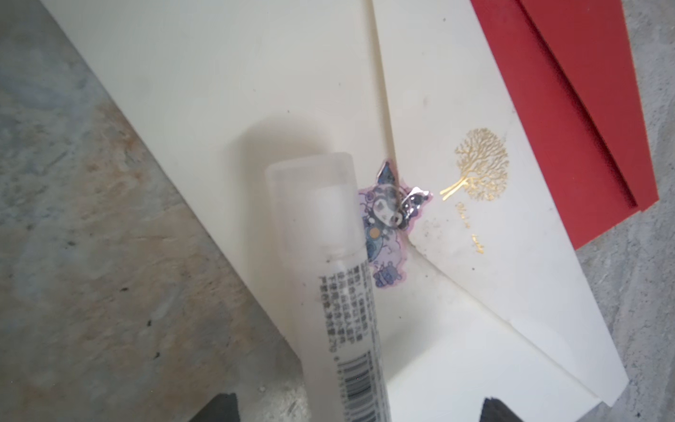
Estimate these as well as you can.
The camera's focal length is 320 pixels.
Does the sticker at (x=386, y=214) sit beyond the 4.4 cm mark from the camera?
yes
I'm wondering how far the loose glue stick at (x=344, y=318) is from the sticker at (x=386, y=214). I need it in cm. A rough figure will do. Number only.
4
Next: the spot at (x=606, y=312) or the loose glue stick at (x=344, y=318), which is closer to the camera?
loose glue stick at (x=344, y=318)
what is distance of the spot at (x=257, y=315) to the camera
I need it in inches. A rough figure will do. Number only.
4
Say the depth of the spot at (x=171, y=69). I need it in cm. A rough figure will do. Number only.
10
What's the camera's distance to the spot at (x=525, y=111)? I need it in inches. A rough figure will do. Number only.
5
